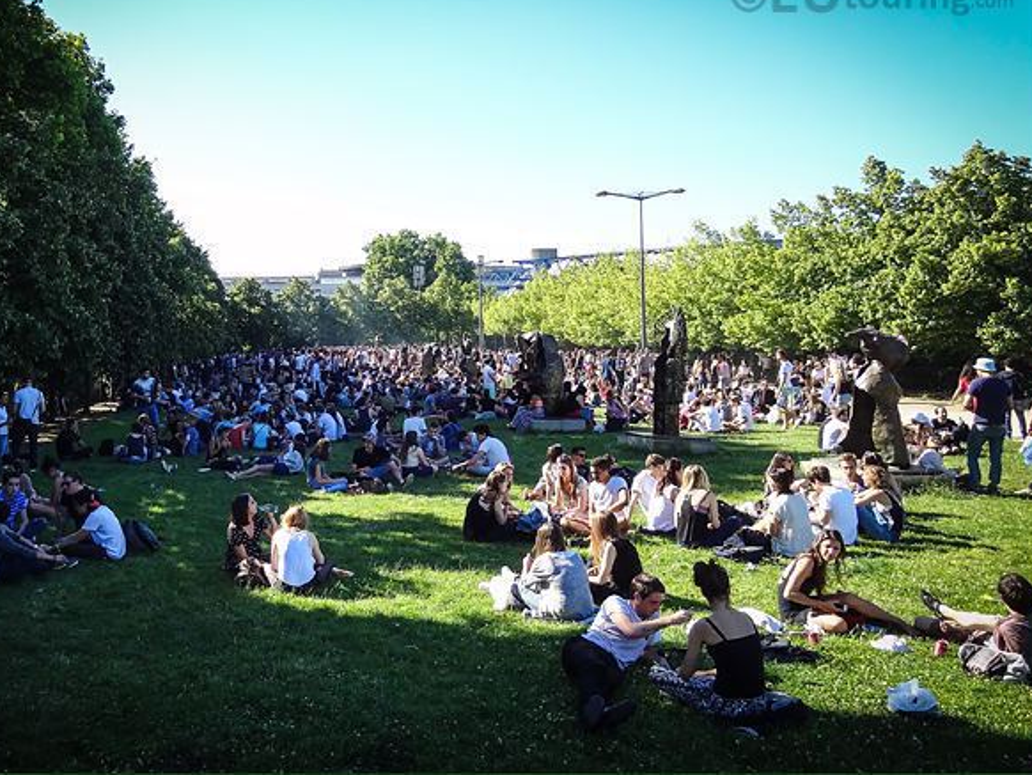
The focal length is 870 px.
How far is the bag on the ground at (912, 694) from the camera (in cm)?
610.9
